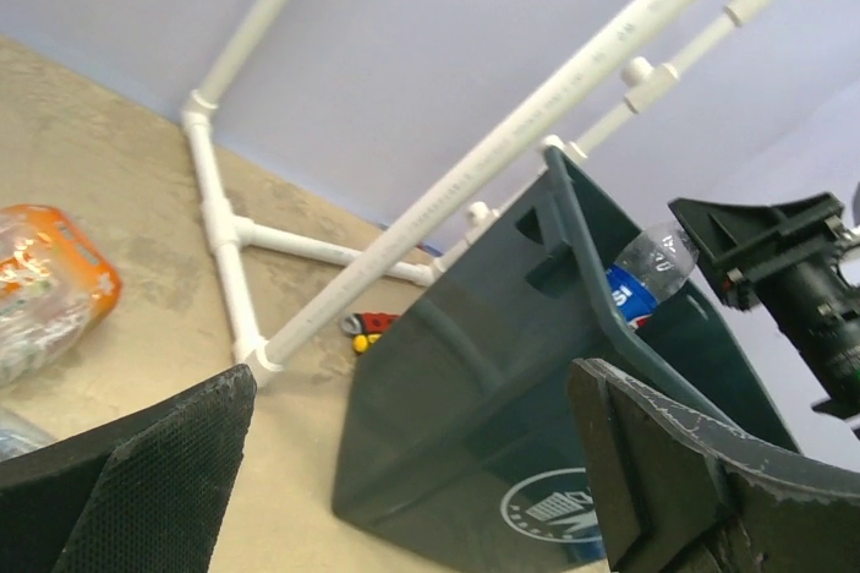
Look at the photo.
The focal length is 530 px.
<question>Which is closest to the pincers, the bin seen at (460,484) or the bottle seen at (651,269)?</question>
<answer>The bin.</answer>
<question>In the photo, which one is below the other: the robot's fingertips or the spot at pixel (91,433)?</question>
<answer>The spot at pixel (91,433).</answer>
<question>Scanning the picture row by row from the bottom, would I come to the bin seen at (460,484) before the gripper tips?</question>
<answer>Yes.</answer>
